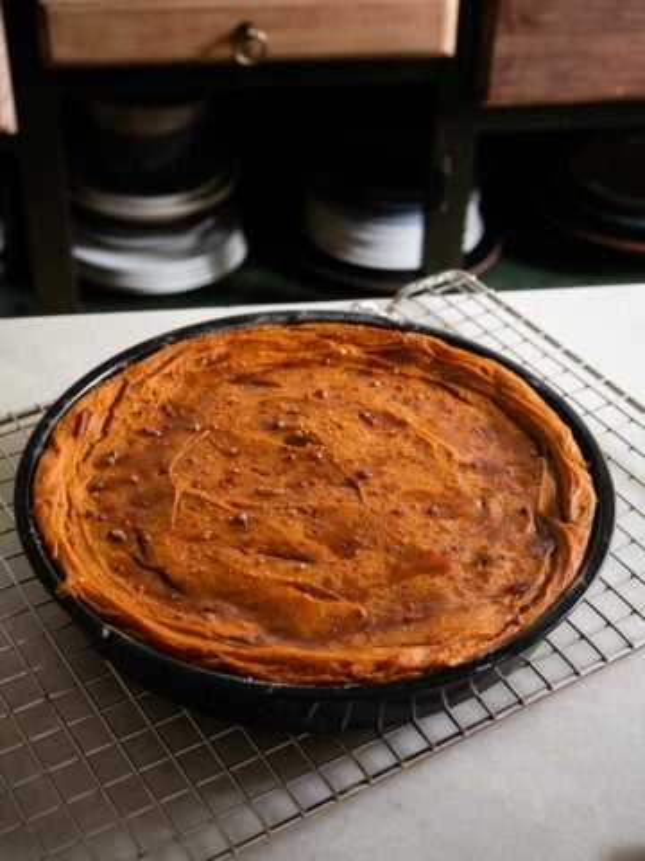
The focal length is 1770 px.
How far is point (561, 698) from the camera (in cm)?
84.7
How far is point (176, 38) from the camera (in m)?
1.226
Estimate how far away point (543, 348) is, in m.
1.019
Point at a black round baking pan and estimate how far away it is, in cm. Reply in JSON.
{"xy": [310, 698], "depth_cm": 77.6}
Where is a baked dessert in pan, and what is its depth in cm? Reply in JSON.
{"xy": [316, 503], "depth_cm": 86.6}
